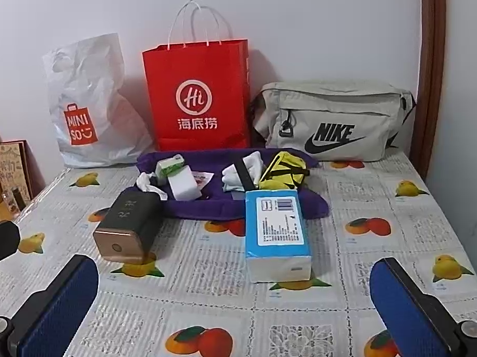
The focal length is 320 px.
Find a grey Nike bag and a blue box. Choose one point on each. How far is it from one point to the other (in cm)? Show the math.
Grey Nike bag: at (325, 118), depth ≈ 70.5 cm
Blue box: at (278, 254), depth ≈ 41.7 cm
Difference across the image ≈ 27.0 cm
Depth difference = 70.5 - 41.7 = 28.8 cm
Total distance = √(difference across the image² + depth difference²) = √(27.0² + 28.8²) = 39.5 cm
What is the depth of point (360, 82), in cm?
75.0
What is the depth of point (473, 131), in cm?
58.8
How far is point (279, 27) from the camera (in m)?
0.758
